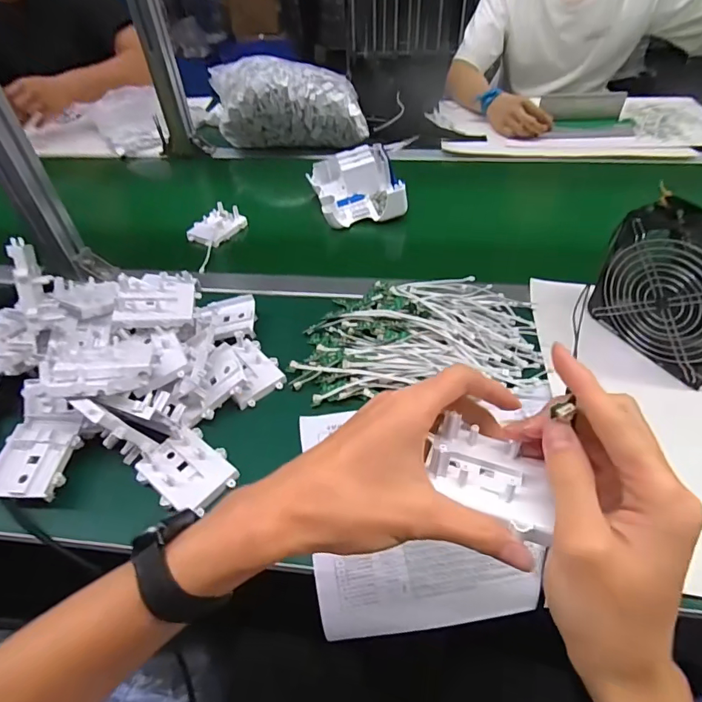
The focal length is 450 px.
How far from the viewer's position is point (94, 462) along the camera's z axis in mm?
470

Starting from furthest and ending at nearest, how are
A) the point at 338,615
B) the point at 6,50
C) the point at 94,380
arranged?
the point at 6,50 → the point at 94,380 → the point at 338,615

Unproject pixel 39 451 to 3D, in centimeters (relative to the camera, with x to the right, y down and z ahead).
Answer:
(-29.4, 9.5, 42.7)

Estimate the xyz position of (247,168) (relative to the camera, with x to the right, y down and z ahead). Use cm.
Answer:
(-22.6, -39.9, 98.8)

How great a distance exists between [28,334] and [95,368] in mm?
96

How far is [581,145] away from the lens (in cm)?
90.8

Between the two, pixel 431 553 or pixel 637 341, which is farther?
pixel 637 341

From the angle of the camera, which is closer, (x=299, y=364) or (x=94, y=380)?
(x=94, y=380)

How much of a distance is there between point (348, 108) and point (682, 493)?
0.868 metres

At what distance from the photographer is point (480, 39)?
1091 millimetres

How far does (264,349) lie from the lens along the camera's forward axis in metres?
0.538

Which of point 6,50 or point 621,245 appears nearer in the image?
point 621,245

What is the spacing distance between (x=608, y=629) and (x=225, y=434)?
36.6cm

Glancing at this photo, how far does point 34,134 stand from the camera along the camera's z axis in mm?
963

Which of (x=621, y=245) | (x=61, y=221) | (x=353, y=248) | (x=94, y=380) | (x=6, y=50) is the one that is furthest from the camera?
(x=6, y=50)

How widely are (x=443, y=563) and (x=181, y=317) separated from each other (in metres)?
0.356

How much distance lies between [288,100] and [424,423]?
820mm

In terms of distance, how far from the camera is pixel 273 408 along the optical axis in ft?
1.617

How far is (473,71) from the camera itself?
1088 mm

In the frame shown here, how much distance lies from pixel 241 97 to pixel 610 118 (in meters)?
0.765

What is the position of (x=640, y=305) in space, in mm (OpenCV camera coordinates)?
(316, -49, 494)

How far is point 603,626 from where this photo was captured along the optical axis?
0.198 metres

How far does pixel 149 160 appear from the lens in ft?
3.154
